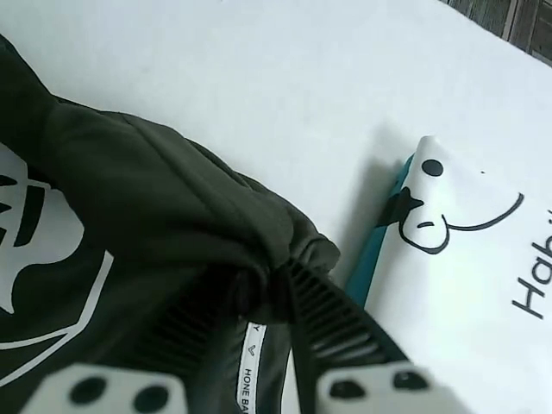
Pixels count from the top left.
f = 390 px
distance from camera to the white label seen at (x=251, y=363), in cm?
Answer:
19.1 centimeters
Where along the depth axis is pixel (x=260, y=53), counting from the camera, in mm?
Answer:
240 millimeters
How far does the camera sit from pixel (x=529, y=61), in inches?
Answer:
11.3 inches
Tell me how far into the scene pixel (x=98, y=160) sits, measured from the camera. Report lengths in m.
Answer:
0.157 meters
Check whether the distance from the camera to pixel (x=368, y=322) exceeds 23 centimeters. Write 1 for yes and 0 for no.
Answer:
0
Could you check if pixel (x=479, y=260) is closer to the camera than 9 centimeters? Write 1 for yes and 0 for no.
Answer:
0
